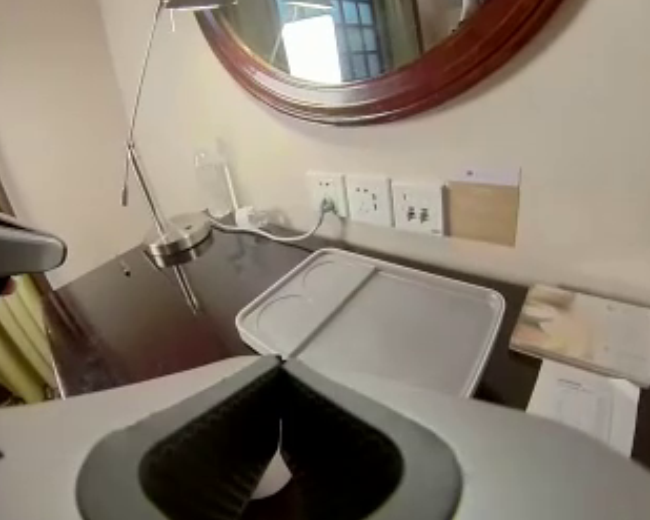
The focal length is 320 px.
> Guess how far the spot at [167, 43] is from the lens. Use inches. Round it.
28 inches.
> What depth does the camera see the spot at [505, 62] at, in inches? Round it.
12 inches.
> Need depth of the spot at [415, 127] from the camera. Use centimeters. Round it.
44 centimeters.
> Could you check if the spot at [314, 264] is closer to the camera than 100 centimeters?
Yes.
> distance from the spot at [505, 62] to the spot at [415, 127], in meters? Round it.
0.16 meters.
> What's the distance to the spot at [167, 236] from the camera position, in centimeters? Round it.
74 centimeters.
